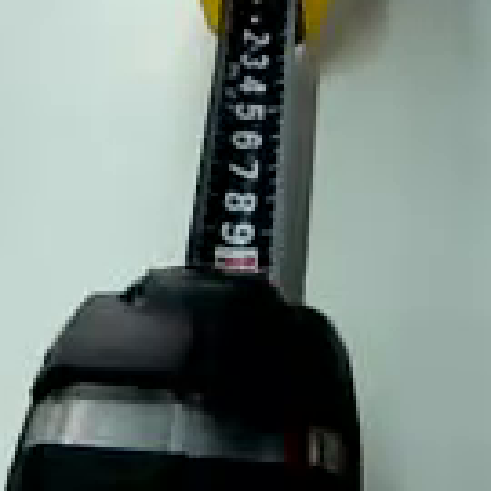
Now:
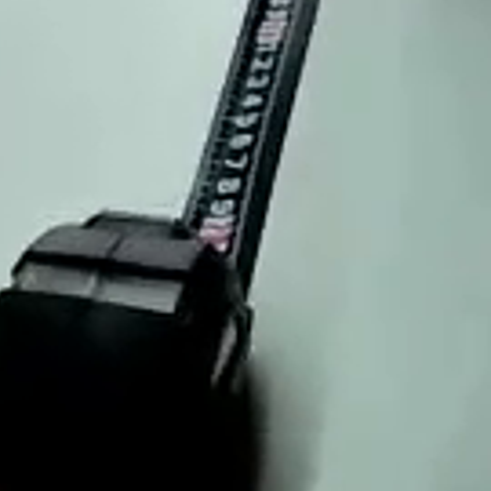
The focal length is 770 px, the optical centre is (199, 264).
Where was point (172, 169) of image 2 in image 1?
[160, 196]
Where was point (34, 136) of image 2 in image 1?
out of view
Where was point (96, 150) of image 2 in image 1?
[67, 180]
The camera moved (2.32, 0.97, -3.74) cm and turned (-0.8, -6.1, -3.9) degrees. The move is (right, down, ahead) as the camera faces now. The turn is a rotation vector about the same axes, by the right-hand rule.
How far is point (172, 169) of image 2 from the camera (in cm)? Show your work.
Match in image 1: (160, 196)
Lens distortion: small
Without the rotation = (160, 196) rotated by (0.8, 6.1, 3.9) degrees = (247, 185)
Parallax in x = 247 - 172 = 75 px
Pixels from centre = 247 - 199 = 48 px
Depth = (focal length · move right - pixels from centre · move ahead) / parallax = (770 · 2.32 - 48 · (-3.74)) / 75 = (1786.4 - (-179.52)) / 75 = 1965.92 / 75 = 26.2 cm
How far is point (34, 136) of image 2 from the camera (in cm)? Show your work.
Match in image 1: out of view, so can't triangulate
Estimated depth ≈ 27.5 cm
